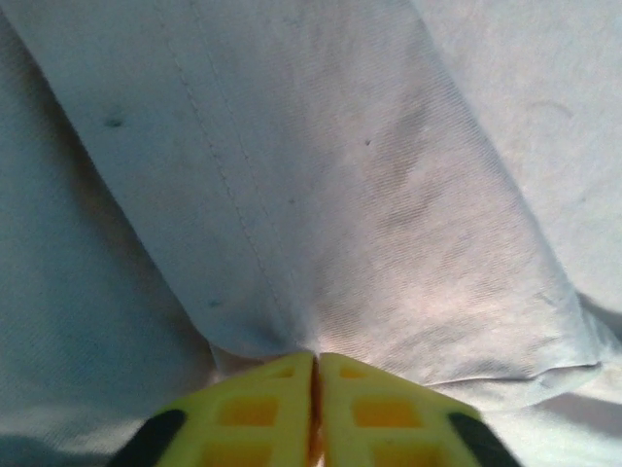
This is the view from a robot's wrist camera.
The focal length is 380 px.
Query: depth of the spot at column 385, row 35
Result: 0.095 metres
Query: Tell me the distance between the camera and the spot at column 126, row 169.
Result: 0.079 metres
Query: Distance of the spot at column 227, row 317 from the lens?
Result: 0.095 metres
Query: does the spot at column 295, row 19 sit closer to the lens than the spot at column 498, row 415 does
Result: yes
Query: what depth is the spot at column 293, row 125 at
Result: 0.092 metres
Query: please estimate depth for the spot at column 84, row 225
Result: 0.079 metres
